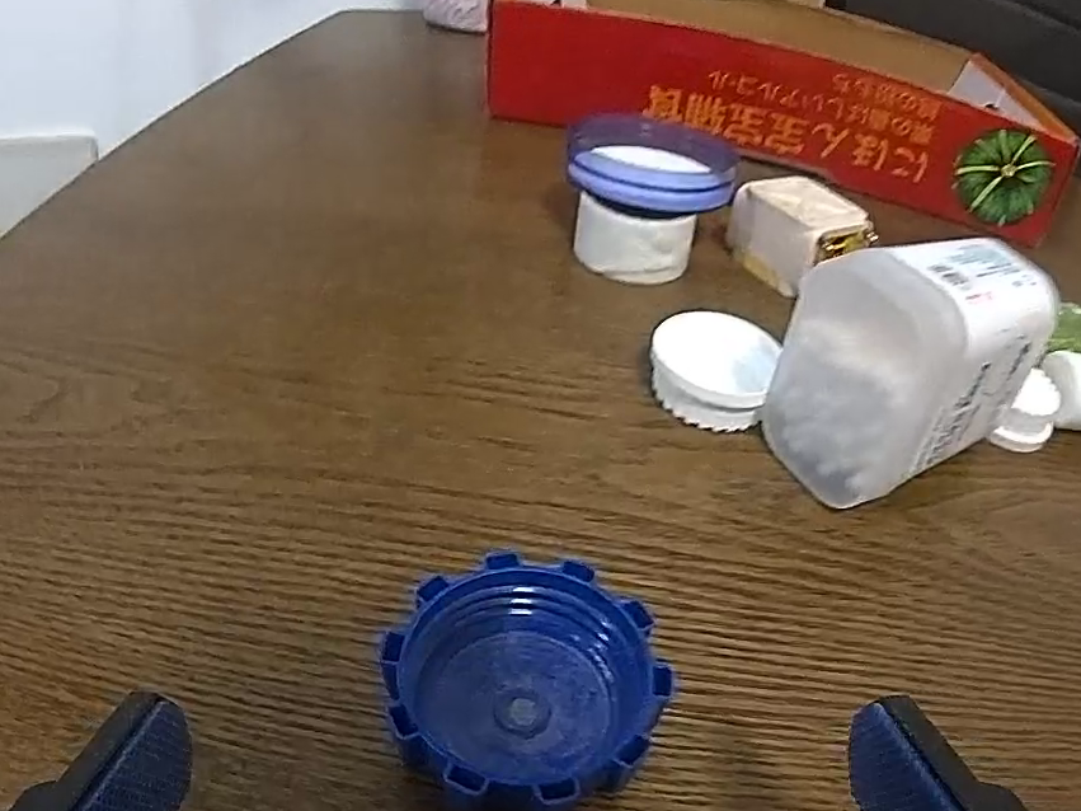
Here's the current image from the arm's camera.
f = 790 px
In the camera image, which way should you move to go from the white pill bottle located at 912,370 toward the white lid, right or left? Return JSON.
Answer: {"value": "left"}
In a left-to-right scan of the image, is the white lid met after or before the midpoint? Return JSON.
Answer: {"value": "after"}
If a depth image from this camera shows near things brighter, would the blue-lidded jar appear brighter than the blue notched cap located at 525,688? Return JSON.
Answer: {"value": "no"}
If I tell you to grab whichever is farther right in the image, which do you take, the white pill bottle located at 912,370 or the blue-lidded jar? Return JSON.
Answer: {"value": "the white pill bottle"}
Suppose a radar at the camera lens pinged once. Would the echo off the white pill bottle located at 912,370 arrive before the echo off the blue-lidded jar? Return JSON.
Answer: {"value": "yes"}
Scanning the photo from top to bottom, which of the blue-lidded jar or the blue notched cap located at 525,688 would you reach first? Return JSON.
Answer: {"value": "the blue-lidded jar"}
